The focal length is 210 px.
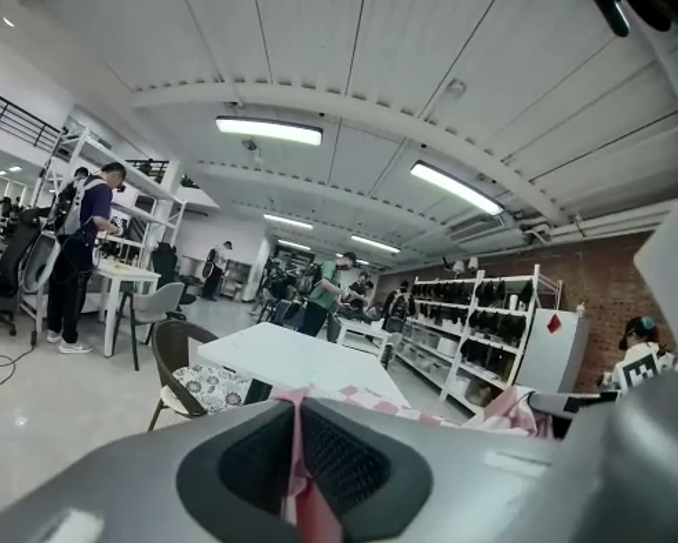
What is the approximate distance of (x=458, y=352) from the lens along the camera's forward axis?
9.416 ft

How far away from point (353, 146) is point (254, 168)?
2021 mm

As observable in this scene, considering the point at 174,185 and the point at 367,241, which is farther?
the point at 367,241

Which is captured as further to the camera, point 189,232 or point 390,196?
point 189,232

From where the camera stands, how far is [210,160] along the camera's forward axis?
3304 mm

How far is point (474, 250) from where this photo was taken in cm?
399.8

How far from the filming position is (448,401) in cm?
273.6

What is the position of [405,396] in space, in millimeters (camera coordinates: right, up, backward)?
(983, -1675, -2562)

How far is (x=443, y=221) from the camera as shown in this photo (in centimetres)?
391.8

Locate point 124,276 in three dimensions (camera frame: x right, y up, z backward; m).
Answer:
(-1.709, 0.016, -1.138)

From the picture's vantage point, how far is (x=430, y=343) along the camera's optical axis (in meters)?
3.656

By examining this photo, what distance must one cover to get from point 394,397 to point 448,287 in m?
3.593

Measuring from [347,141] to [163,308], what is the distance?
2769 millimetres

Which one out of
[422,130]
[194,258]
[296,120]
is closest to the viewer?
[422,130]

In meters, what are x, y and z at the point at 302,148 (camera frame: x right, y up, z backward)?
(-0.463, 1.794, -2.789)

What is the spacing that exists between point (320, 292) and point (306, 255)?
2.829 m

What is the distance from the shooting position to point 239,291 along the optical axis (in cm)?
459.6

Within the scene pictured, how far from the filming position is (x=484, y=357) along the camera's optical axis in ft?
8.089

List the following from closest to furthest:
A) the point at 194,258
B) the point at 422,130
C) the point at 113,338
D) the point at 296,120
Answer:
the point at 113,338, the point at 422,130, the point at 296,120, the point at 194,258

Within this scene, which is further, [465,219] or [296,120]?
[465,219]

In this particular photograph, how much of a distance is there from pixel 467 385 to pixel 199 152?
5.784 metres

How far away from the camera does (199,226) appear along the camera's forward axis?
4.532 meters

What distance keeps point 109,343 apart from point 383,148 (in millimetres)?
3551
